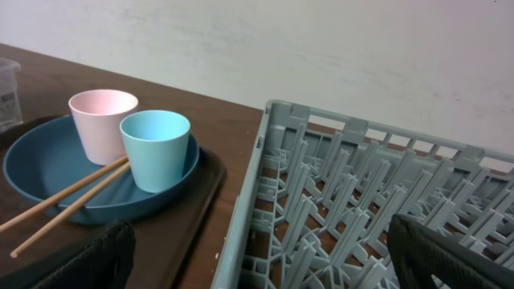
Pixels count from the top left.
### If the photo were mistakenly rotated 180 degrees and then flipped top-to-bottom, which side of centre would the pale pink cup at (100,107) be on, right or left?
Right.

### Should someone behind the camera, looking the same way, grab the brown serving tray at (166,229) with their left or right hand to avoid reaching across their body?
Left.

